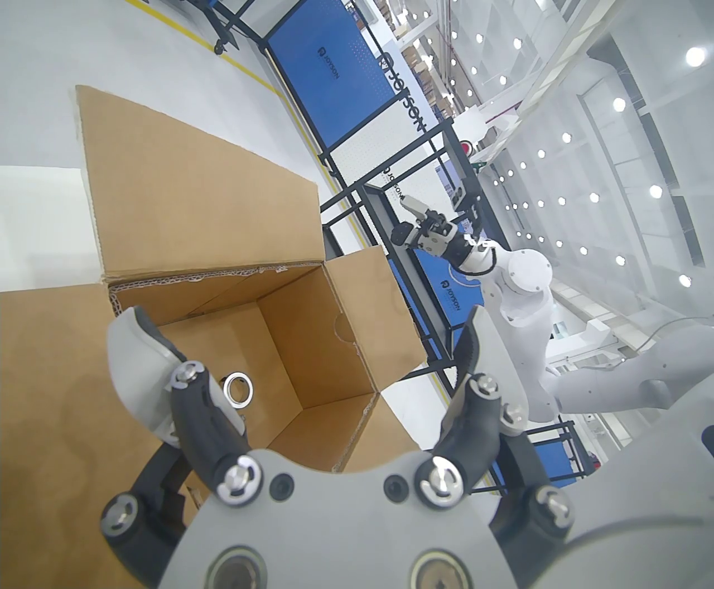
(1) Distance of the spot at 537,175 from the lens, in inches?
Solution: About 193 inches.
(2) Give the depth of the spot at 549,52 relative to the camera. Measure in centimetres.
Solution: About 325 centimetres.
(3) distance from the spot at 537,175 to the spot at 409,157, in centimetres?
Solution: About 373 centimetres.
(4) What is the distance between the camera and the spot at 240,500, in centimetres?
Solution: About 5 centimetres.
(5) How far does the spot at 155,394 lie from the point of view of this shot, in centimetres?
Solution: About 7 centimetres.
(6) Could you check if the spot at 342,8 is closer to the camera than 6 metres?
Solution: Yes.
